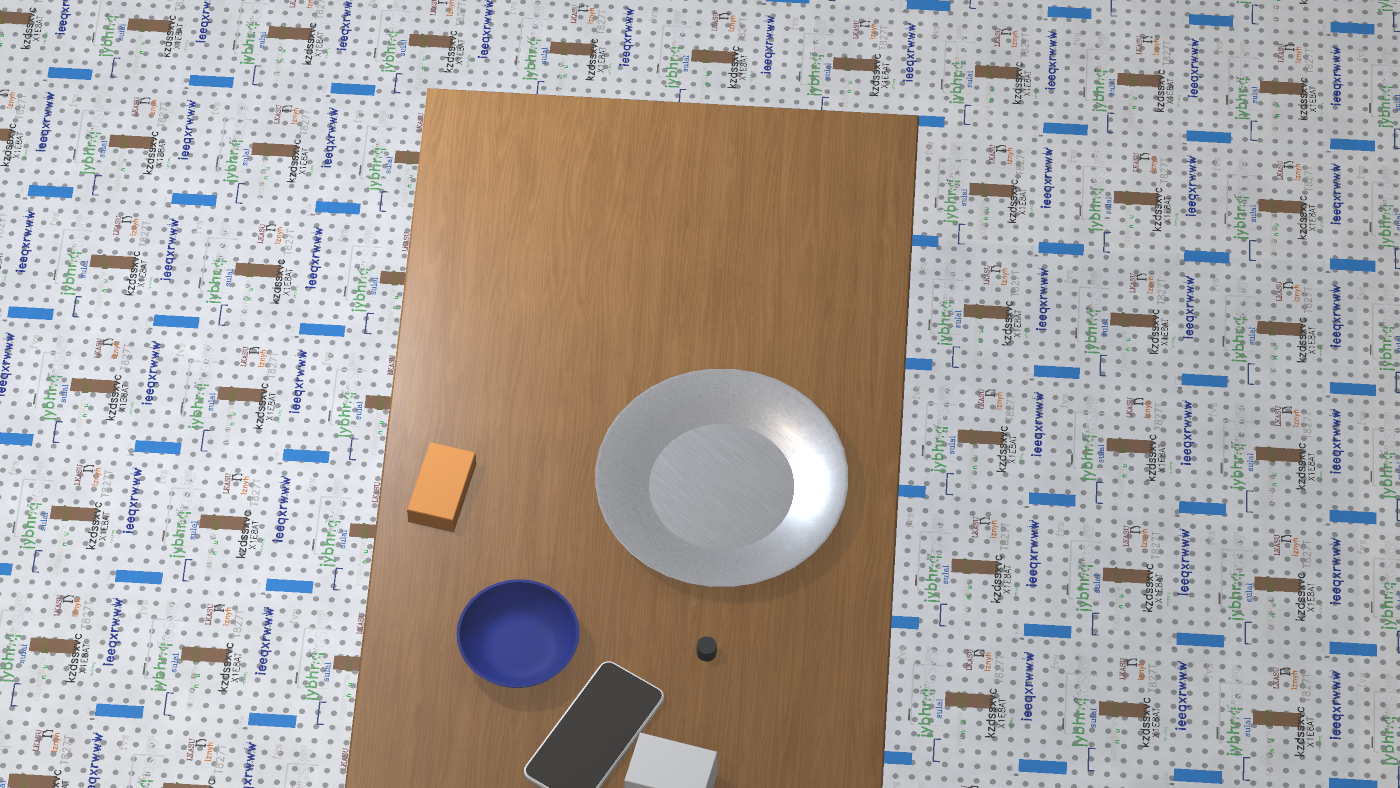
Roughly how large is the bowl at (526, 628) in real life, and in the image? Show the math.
True size ≈ 11.8 cm
Edges: (464, 660), (571, 606)
Size in the image = sqrt((571 - 464)^2 + (660 - 606)^2) = 120 px
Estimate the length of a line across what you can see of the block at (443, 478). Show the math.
True size ≈ 8.5 cm
Edges: (428, 526), (454, 448)
Size in the image = sqrt((454 - 428)^2 + (526 - 448)^2) = 82 px
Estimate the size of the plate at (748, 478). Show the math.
True size ≈ 25.0 cm
Edges: (595, 478), (847, 478)
Size in the image = 847 - 595 = 252 px
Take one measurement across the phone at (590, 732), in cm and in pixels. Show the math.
True size ≈ 7.3 cm
Edges: (564, 713), (623, 756)
Size in the image = sqrt((623 - 564)^2 + (756 - 713)^2) = 73 px
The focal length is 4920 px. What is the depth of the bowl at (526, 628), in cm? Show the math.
Distance = focal length * true size / size in the image = 4920 * 11.8 / 120 = 483.8 cm
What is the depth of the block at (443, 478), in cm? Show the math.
Distance = focal length * true size / size in the image = 4920 * 8.5 / 82 = 510.0 cm
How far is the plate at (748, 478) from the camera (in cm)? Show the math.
Distance = focal length * true size / size in the image = 4920 * 25.0 / 252 = 488.1 cm
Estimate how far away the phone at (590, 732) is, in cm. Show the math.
Distance = focal length * true size / size in the image = 4920 * 7.3 / 73 = 492.0 cm
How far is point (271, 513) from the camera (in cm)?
564.3
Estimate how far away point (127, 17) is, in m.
6.007
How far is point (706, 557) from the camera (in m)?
4.854
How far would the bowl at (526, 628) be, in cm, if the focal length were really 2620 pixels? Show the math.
Distance = focal length * true size / size in the image = 2620 * 11.8 / 120 = 257.6 cm
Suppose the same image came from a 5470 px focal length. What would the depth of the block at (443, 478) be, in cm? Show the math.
Distance = focal length * true size / size in the image = 5470 * 8.5 / 82 = 567.0 cm
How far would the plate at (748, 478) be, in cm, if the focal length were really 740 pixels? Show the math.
Distance = focal length * true size / size in the image = 740 * 25.0 / 252 = 73.4 cm
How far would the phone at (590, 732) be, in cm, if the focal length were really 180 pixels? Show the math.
Distance = focal length * true size / size in the image = 180 * 7.3 / 73 = 18.0 cm
